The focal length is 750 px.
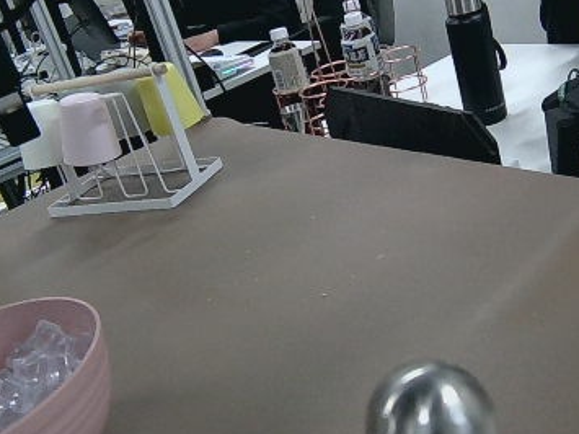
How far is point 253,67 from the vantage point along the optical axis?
210.8 centimetres

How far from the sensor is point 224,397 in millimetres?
599

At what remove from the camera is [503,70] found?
1435 mm

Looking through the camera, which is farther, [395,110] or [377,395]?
[395,110]

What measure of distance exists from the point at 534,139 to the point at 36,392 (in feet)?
2.636

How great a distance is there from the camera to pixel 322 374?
58.4 centimetres

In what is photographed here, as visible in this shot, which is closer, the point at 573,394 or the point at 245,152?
the point at 573,394

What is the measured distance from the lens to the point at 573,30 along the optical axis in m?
1.459

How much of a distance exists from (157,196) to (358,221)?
0.356m

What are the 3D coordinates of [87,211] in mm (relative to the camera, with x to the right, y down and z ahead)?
(-281, -9, 1091)

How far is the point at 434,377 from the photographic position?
4.19 inches

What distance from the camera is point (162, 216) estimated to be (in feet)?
3.256

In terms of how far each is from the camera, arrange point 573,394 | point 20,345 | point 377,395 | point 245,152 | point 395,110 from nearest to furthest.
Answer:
1. point 377,395
2. point 573,394
3. point 20,345
4. point 395,110
5. point 245,152

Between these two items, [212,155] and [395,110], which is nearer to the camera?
[395,110]

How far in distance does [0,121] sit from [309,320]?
0.295 m

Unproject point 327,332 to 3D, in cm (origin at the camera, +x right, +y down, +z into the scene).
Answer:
(3.2, 9.6, 63.5)

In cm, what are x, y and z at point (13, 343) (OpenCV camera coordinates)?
(-22.3, 10.2, 64.3)

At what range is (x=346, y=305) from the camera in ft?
2.174

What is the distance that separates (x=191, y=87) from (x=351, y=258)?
0.686 meters

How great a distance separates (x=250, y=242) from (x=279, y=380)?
0.884ft

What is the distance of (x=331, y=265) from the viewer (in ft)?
2.413

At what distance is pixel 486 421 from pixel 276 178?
89.6cm

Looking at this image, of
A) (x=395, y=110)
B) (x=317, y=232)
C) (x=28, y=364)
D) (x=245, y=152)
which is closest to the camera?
(x=28, y=364)
